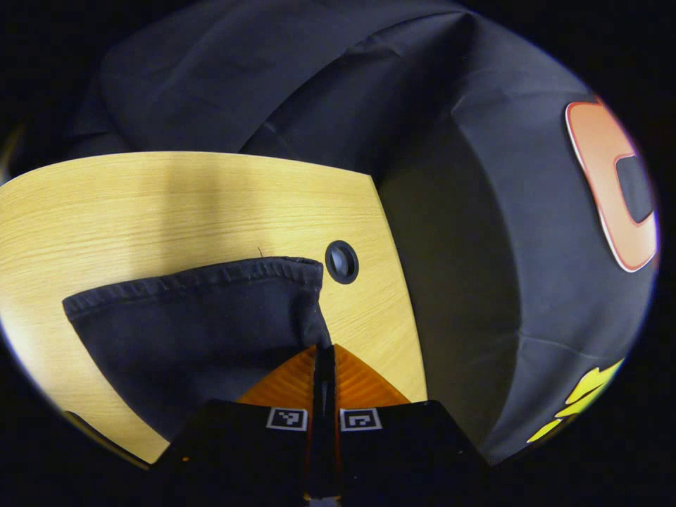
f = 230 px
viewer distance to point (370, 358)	10 in.
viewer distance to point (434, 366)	13 in.
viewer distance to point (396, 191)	12 in.
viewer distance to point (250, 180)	8 in.
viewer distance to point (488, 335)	9 in.
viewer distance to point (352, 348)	9 in.
